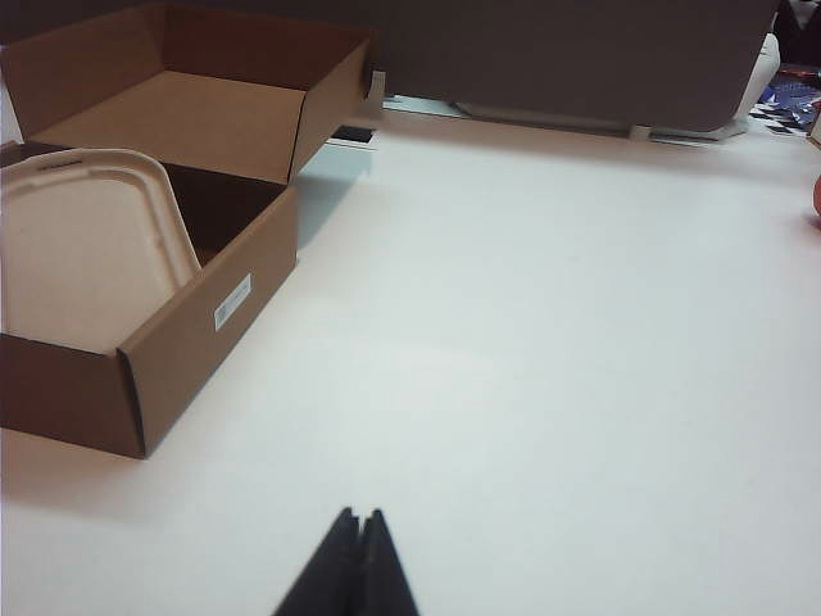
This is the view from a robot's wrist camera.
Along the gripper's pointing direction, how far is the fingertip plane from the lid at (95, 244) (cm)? 24.1
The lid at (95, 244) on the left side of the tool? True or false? true
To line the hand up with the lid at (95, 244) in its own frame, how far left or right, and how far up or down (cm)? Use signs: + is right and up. [-18.2, -6.5]
